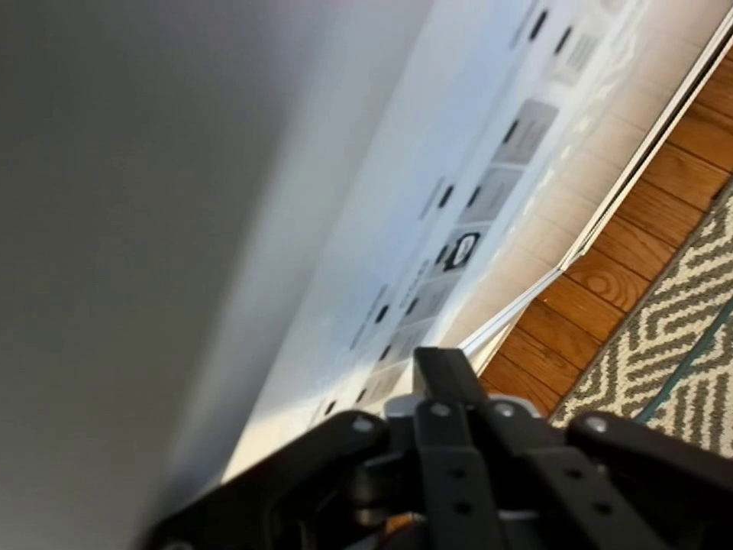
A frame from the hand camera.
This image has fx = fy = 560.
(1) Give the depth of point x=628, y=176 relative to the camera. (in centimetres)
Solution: Around 61.0cm.
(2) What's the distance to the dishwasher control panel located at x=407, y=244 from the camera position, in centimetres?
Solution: Around 13.6cm.
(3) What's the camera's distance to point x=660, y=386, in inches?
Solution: Around 32.0in.
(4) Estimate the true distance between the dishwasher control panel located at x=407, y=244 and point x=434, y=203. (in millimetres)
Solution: Around 12mm.
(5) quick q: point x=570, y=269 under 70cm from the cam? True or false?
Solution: False.
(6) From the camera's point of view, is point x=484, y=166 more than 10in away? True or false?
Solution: False.
